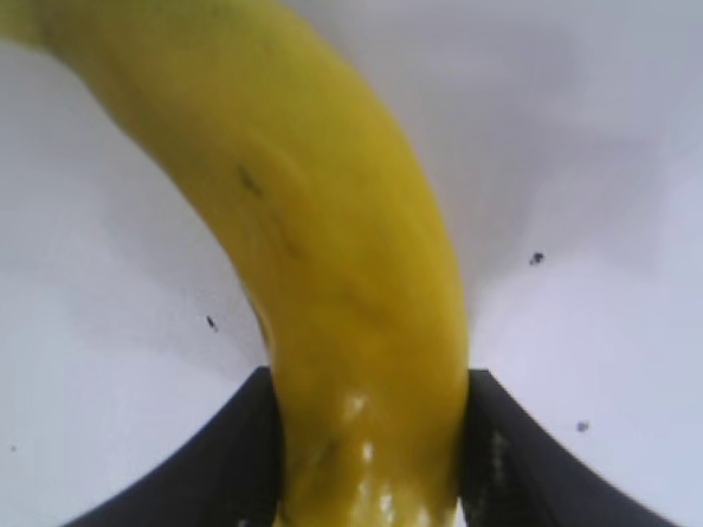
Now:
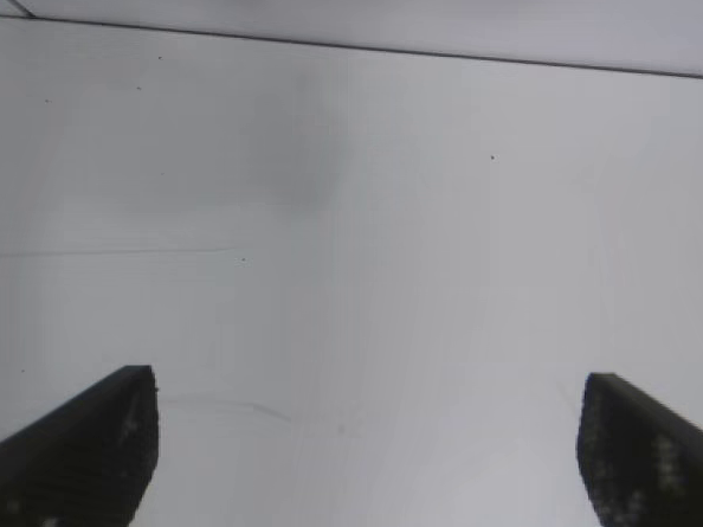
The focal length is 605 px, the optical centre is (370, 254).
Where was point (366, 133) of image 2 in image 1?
out of view
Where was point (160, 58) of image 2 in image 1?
out of view
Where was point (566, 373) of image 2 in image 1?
out of view
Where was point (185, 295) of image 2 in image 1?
out of view
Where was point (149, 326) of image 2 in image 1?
out of view
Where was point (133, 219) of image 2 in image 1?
out of view
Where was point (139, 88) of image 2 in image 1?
out of view
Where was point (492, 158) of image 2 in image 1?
out of view
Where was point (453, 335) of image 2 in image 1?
out of view
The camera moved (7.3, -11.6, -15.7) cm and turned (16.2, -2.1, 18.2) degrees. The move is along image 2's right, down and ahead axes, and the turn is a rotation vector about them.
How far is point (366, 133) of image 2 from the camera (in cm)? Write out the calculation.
Same point in image 1: out of view, so can't triangulate
Estimated depth ≈ 30.5 cm
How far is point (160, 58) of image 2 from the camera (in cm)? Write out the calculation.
Same point in image 1: out of view, so can't triangulate
Estimated depth ≈ 30.0 cm
